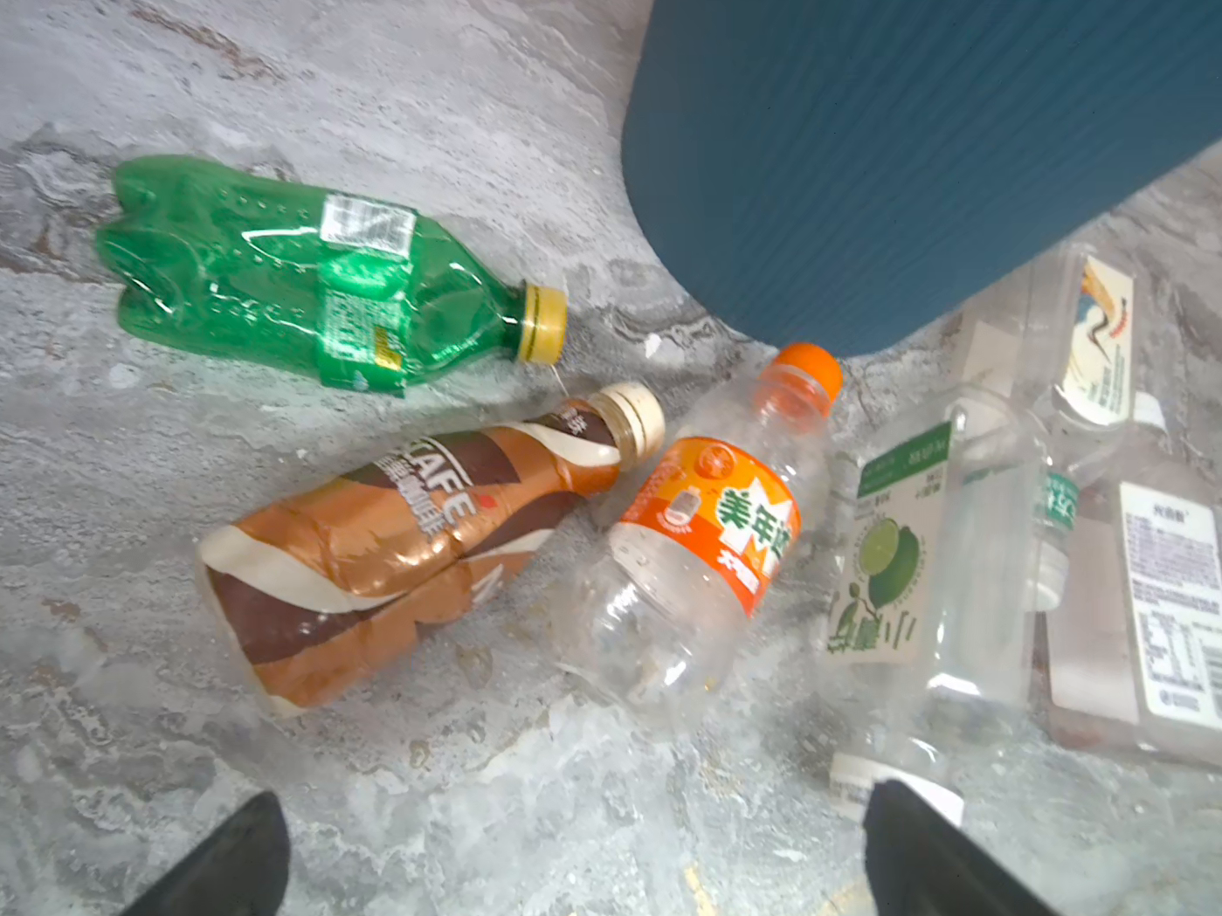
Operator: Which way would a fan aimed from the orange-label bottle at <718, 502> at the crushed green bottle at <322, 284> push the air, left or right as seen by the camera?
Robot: left
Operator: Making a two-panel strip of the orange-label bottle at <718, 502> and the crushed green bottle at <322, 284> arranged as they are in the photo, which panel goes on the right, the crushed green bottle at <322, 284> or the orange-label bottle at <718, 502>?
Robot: the orange-label bottle
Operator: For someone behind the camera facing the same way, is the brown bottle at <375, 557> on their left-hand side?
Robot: yes
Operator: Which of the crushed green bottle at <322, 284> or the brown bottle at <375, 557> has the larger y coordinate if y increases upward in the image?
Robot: the crushed green bottle
